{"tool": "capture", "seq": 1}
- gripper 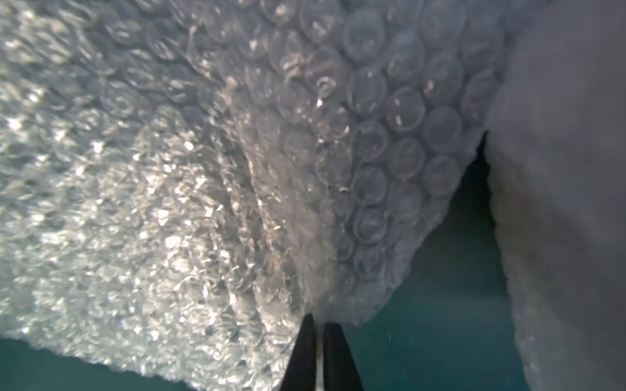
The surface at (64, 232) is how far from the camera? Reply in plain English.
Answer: 0.087 m or so.
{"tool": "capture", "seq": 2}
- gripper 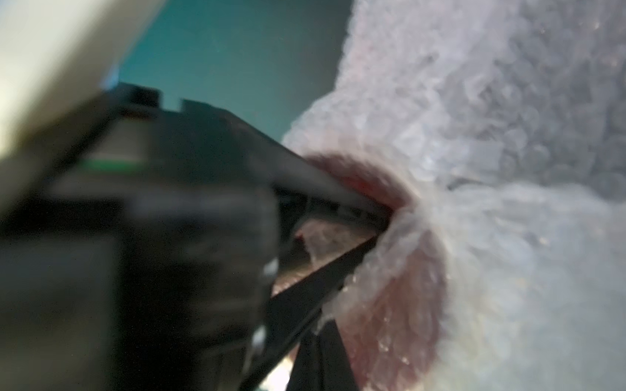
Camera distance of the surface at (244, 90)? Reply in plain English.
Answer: 0.223 m, roughly.
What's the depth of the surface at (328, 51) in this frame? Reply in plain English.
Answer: 0.174 m or so.
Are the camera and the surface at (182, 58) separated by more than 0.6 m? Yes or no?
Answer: no
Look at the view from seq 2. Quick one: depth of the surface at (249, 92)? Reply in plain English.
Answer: Depth: 0.220 m.
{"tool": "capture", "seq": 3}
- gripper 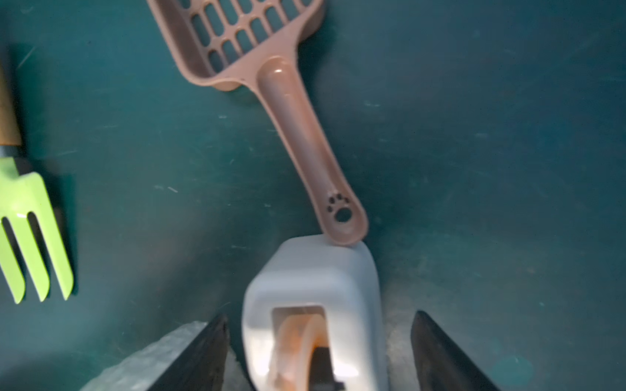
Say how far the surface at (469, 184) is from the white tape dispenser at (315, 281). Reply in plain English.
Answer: The distance is about 0.091 m.
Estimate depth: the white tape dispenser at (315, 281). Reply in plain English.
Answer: About 0.097 m from the camera.
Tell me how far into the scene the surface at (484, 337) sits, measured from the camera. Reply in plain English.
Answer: Maybe 0.128 m.
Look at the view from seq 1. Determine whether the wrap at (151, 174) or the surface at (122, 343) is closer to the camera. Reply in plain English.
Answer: The closer one is the wrap at (151, 174).
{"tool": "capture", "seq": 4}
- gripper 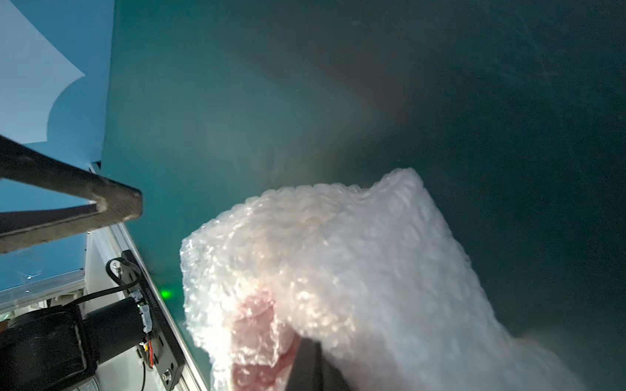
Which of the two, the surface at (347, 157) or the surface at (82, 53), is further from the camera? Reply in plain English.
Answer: The surface at (82, 53) is the farther one.
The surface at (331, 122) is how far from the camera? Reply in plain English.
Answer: 0.154 m from the camera.
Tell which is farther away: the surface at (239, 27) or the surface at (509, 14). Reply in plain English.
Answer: The surface at (239, 27) is the farther one.
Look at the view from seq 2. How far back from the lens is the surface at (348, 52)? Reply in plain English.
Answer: About 0.164 m from the camera.
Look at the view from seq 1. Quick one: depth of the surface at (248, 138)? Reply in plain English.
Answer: It's about 0.078 m away.
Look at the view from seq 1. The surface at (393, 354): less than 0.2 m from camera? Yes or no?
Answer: yes
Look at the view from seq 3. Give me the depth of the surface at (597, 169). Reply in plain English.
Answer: Looks like 0.115 m.
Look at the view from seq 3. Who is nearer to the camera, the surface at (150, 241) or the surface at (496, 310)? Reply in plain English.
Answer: Going with the surface at (496, 310).
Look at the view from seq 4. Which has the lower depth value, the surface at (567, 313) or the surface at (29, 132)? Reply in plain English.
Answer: Looks like the surface at (567, 313).
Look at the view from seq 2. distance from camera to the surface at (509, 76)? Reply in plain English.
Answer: The surface at (509, 76) sits about 0.106 m away.
